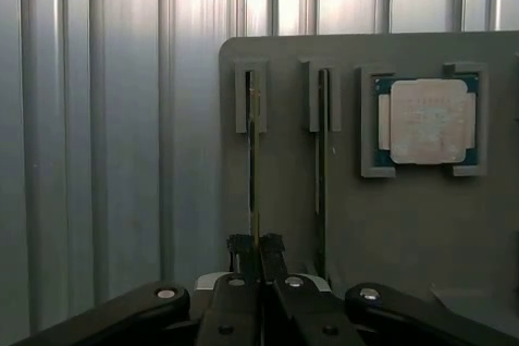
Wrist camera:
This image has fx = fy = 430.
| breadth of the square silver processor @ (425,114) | 5 centimeters |
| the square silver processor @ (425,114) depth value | 22 centimeters |
